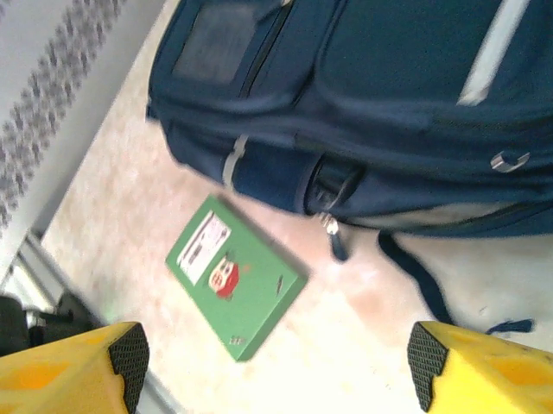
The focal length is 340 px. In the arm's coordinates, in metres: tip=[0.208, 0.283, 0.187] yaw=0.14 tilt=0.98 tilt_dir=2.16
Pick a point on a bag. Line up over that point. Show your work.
Bag: at (390, 116)
Going straight down, the gripper lands at: (417, 346)
Gap right in the picture ≈ 0.022 m, ignoring height (the point only appears left of the landing spot because of the viewpoint)
Gap up in the picture ≈ 0.126 m
Picture right, in the arm's axes = (cos(yaw), sin(yaw)) = (cos(0.14), sin(0.14)) = (0.990, 0.140)
Picture up, in the arm's axes = (-sin(yaw), cos(yaw)) = (-0.140, 0.990)
Move = gap right · picture right + gap up · picture up = 0.022 · (0.990, 0.140) + 0.126 · (-0.140, 0.990) = (0.004, 0.128) m
Goal = tip + move = (0.208, 0.283) + (0.004, 0.128) = (0.212, 0.411) m
Distance to move = √(0.004² + 0.128²) = 0.128 m
Lined up before moving (within 0.02 m)? 0.128 ≥ 0.02, so no
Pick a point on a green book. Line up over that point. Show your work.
Green book: at (238, 282)
Going straight down, the gripper lands at: (417, 346)
Gap right in the picture ≈ -0.142 m
Gap up in the picture ≈ 0.056 m
Picture right, in the arm's axes = (cos(yaw), sin(yaw)) = (cos(0.14), sin(0.14)) = (0.990, 0.140)
Picture up, in the arm's axes = (-sin(yaw), cos(yaw)) = (-0.140, 0.990)
Move = gap right · picture right + gap up · picture up = -0.142 · (0.990, 0.140) + 0.056 · (-0.140, 0.990) = (-0.148, 0.036) m
Goal = tip + move = (0.208, 0.283) + (-0.148, 0.036) = (0.060, 0.319) m
Distance to move = √((-0.148)² + 0.036²) = 0.152 m
Lined up before moving (within 0.02 m)? 0.152 ≥ 0.02, so no
